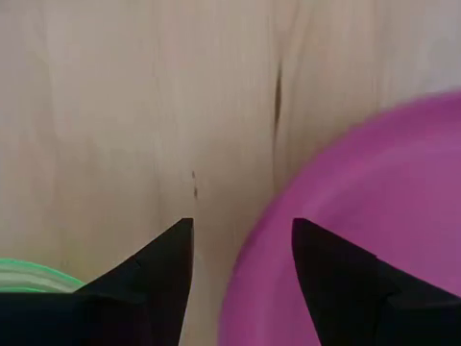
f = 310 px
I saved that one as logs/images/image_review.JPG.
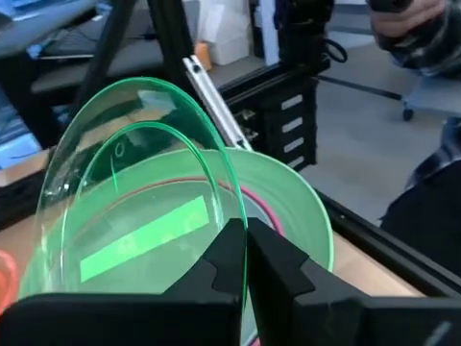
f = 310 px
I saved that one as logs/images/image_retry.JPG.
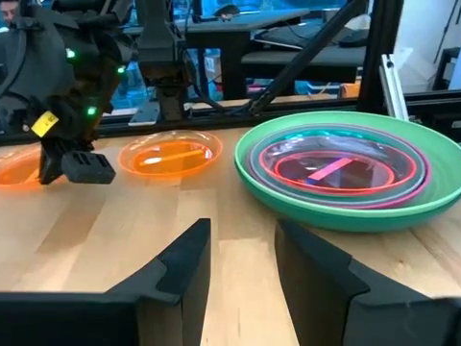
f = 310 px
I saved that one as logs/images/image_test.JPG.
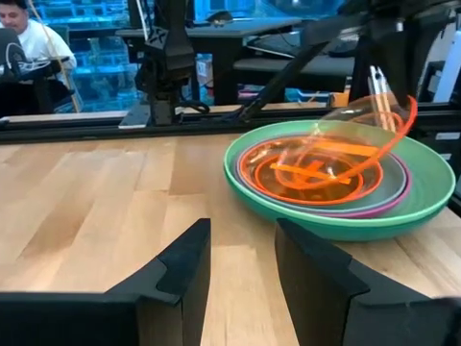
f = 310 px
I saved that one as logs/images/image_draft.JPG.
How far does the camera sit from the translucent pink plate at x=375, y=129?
I'd estimate 42.8 centimetres.
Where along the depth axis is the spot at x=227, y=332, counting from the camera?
That's 22.8 centimetres.
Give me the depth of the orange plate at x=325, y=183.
Approximately 34.3 centimetres.
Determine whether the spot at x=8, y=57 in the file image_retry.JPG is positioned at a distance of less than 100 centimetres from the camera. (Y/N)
Y
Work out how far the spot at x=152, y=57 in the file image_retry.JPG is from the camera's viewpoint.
Depth: 62.0 centimetres.
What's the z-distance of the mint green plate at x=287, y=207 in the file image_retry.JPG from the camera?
It's 26.3 centimetres away.
